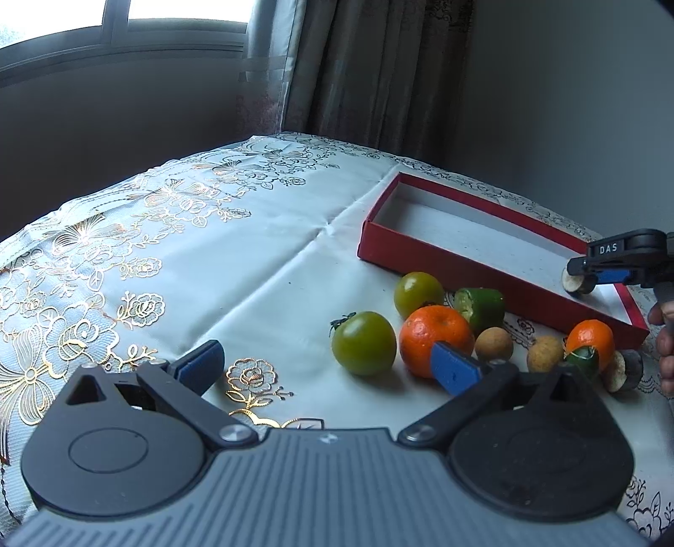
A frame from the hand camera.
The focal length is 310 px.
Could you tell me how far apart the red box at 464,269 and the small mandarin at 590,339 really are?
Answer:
~11.7 cm
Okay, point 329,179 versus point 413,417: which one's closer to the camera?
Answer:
point 413,417
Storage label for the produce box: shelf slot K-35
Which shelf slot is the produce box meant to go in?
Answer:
K-35
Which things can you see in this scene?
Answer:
Green tomatoes, orange fruits, small brown round items, cut vegetable pieces, a red-edged box, a patterned tablecloth, a curtain, a window, two grippers and part of a hand
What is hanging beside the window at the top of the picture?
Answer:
A curtain
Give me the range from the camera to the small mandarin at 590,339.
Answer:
~16.3 cm
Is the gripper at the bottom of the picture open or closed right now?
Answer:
Open
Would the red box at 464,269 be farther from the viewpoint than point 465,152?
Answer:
no
